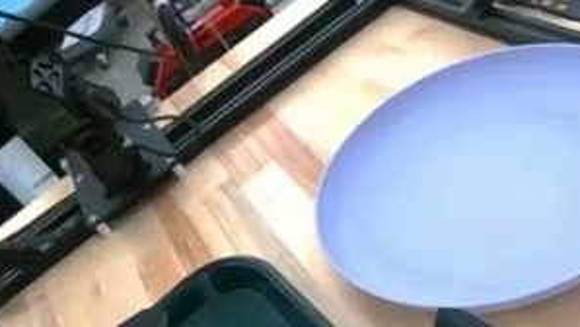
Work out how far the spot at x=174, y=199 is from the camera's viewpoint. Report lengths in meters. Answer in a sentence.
The camera depth at the spot at x=174, y=199 is 0.668 meters.
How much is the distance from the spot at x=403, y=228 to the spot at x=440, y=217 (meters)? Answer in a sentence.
The actual distance between the spot at x=403, y=228 and the spot at x=440, y=217 is close to 0.029 meters.
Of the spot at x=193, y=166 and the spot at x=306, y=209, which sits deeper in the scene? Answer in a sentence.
Looking at the spot at x=193, y=166 and the spot at x=306, y=209, the one further back is the spot at x=193, y=166.
